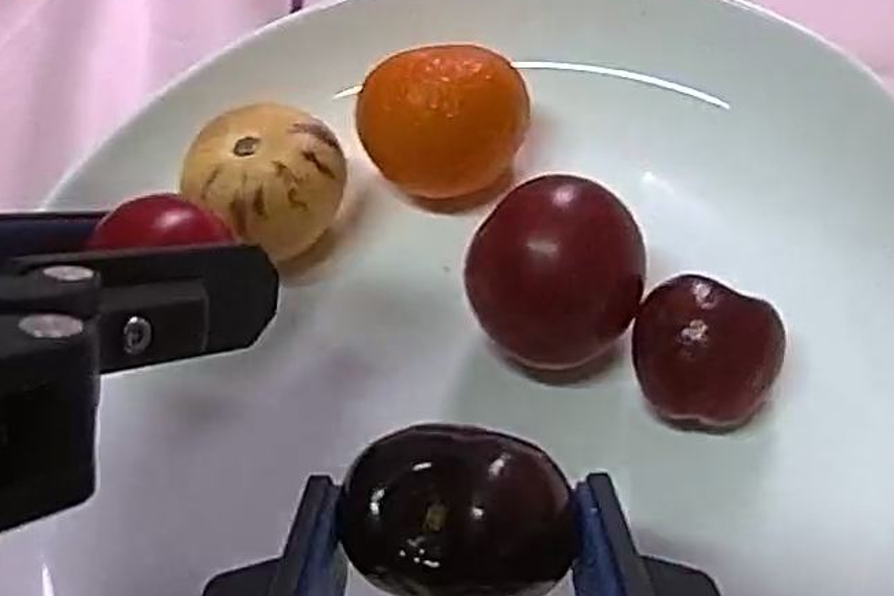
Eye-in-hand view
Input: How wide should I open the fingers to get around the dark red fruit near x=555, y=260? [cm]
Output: Roughly 3.9 centimeters.
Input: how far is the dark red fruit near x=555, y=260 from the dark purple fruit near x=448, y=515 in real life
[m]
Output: Roughly 0.078 meters.
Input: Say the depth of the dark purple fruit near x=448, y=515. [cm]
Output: Roughly 10.4 centimeters.
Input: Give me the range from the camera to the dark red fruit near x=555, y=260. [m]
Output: Roughly 0.171 meters.
